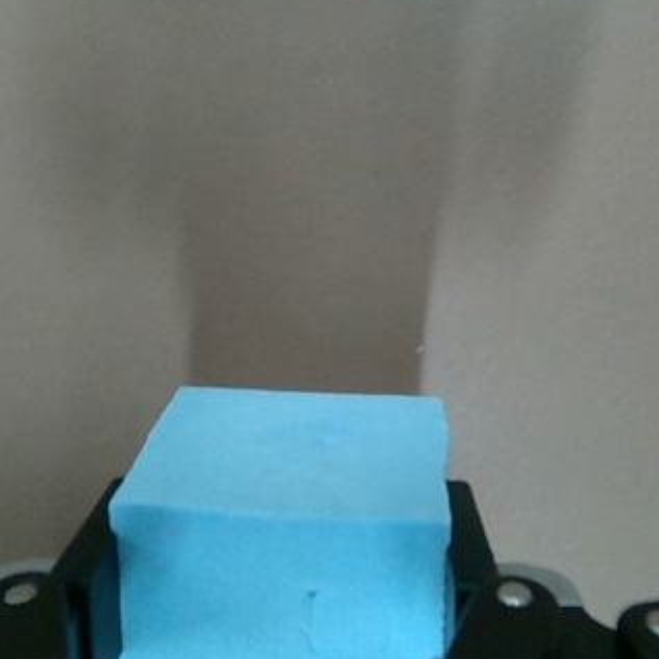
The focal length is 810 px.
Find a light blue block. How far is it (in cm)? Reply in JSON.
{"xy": [279, 518], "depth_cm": 13.2}
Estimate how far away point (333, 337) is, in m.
0.23
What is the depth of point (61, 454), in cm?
23.5
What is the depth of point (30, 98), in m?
0.22
